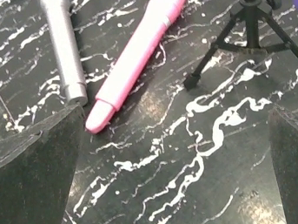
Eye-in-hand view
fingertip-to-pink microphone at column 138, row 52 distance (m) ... 0.290
